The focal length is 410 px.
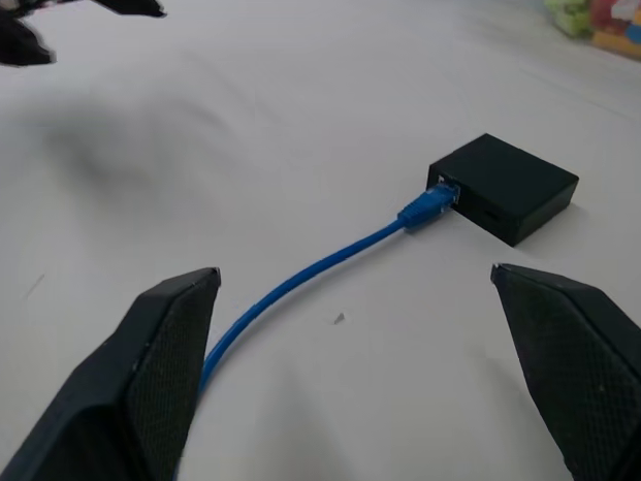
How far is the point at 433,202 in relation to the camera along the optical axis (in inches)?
7.57

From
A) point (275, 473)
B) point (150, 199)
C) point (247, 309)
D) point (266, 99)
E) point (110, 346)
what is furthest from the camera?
point (266, 99)

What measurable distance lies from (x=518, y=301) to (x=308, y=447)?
85 mm

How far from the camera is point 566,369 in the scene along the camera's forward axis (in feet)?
0.238

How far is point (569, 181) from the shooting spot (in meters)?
0.189

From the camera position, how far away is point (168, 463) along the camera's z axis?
2.65 inches

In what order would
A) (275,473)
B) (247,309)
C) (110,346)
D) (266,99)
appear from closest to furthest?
(110,346), (275,473), (247,309), (266,99)

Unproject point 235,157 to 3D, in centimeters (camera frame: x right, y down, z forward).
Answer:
(-5.2, -5.1, 25.2)

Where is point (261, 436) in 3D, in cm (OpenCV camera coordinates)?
(-2.0, 6.7, 13.8)

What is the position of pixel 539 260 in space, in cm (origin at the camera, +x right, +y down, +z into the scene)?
(9.8, 0.9, 18.2)

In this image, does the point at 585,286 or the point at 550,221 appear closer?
the point at 585,286

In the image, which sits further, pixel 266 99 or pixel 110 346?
pixel 266 99

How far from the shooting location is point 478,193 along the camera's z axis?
189mm

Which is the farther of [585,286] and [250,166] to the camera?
[250,166]

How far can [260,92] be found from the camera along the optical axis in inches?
12.06

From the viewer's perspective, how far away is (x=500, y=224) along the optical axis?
0.187m

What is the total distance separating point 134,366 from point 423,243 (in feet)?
0.509

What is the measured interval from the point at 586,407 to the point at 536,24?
1.279 ft

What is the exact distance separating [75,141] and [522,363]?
30.1cm

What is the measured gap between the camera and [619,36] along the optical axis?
0.305m

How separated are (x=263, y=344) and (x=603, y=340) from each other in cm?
12.2

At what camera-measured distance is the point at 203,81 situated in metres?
0.326

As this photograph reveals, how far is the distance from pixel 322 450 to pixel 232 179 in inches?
6.15
